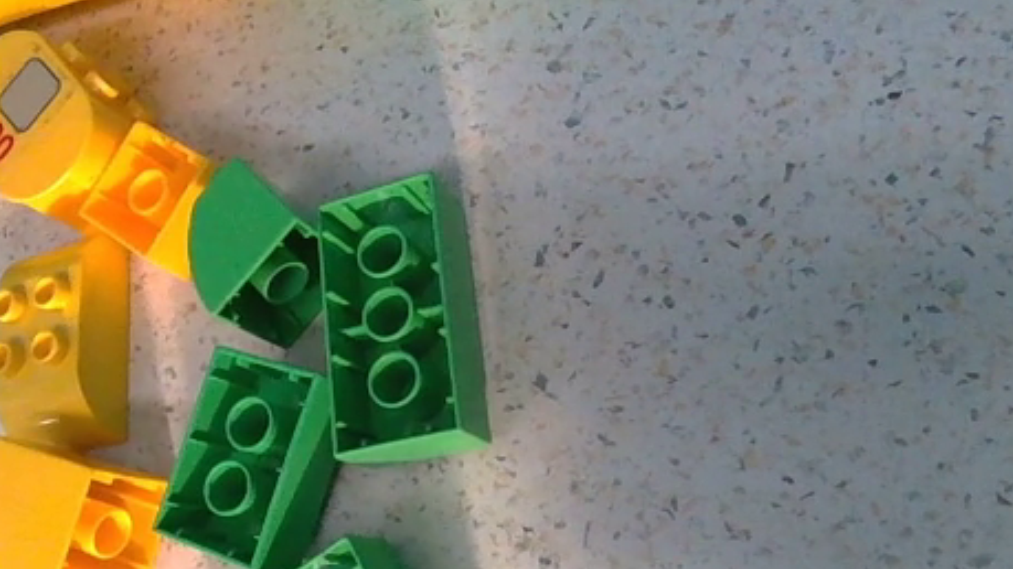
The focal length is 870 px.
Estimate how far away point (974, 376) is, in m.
0.175
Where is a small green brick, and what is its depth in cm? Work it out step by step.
Location: (254, 477)
Edge pixels: (226, 558), (289, 367)
Span in pixels = √((289 − 226)² + (558 − 367)²) = 201 px
Real span ≈ 4.8 cm
Depth = focal length × real span / span in pixels = 870 × 4.8 / 201 = 20.8 cm
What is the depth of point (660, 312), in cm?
20.0
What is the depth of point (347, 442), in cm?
19.8
